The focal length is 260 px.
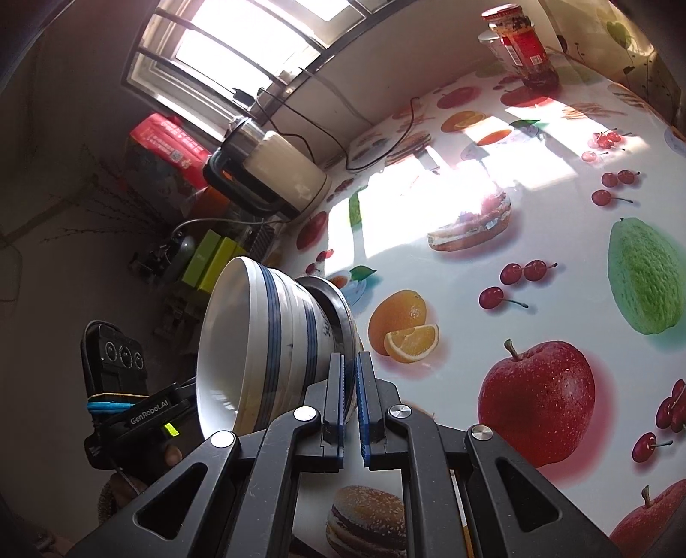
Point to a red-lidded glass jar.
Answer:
[525, 47]

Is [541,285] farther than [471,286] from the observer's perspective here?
No

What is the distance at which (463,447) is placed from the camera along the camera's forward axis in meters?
0.06

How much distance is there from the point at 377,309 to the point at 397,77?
0.53 m

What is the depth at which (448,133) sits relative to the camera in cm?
32.0

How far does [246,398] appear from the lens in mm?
93

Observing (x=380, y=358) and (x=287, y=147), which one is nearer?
(x=380, y=358)

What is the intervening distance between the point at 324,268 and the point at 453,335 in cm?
23.0

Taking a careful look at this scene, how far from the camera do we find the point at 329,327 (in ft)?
0.46

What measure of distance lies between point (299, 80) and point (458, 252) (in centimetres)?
57.7

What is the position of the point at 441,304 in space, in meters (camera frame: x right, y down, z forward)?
(0.085, 0.011, 0.215)

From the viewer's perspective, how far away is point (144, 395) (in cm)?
19.1

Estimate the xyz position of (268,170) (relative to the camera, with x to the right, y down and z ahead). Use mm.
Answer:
(-144, -236, 460)

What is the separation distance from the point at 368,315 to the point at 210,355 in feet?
0.53

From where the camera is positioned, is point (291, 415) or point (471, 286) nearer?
point (291, 415)

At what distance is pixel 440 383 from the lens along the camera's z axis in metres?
0.18

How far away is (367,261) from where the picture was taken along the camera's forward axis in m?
0.32

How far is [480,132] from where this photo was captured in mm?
272
